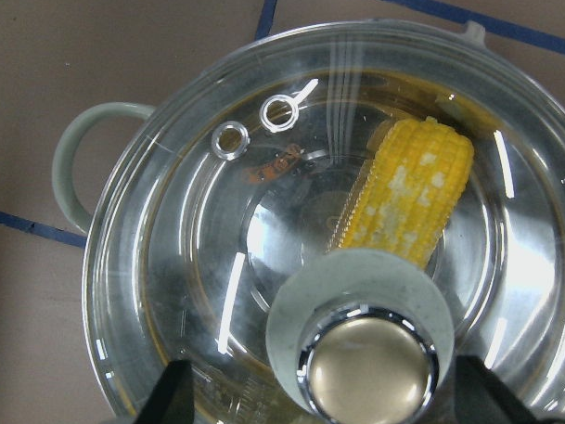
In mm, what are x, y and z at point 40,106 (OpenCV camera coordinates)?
(-184, -80, 330)

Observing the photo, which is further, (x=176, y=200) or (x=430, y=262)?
(x=430, y=262)

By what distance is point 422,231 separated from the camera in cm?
22.4

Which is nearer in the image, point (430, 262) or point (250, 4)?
point (430, 262)

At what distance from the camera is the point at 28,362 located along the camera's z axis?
366mm

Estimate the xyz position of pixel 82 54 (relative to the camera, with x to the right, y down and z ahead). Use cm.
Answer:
(-14.8, -11.7, 32.1)

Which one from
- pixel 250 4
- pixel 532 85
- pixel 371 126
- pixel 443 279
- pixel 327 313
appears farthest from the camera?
pixel 250 4

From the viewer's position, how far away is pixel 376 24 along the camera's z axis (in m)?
0.176

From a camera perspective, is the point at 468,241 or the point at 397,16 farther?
the point at 397,16

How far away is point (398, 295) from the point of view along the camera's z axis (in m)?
0.152

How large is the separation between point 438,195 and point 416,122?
40 mm

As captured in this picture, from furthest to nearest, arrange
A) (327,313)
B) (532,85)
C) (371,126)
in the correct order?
(371,126) → (532,85) → (327,313)

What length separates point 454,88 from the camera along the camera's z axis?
18.6 cm

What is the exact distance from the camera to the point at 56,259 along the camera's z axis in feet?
1.143

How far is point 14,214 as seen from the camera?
0.346m

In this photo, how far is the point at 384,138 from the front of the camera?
0.243 m

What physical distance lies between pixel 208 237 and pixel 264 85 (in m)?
0.117

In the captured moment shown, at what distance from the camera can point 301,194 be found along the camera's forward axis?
0.292 meters

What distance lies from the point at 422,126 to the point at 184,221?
0.138 metres

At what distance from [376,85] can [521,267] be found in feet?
0.427

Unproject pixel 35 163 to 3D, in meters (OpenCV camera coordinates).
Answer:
(-0.192, -0.038, 0.337)

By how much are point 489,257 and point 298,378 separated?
6.95 inches

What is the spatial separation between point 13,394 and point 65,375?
0.053 metres
